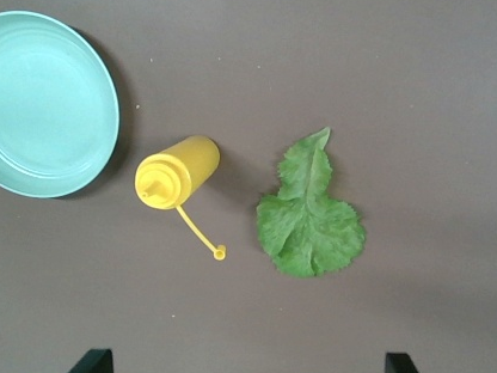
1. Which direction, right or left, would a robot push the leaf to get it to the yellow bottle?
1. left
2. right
1
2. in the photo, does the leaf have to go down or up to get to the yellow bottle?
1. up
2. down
1
